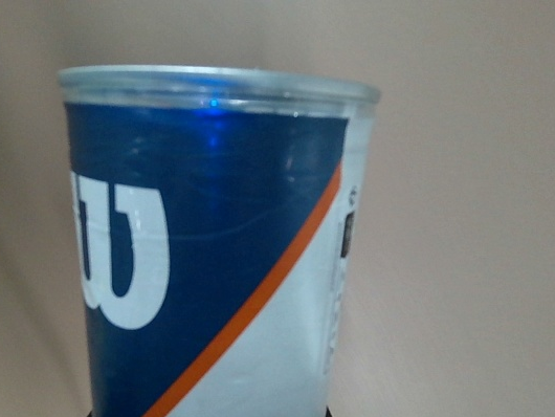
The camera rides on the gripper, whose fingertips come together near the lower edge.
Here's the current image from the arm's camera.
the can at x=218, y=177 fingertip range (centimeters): 11.3
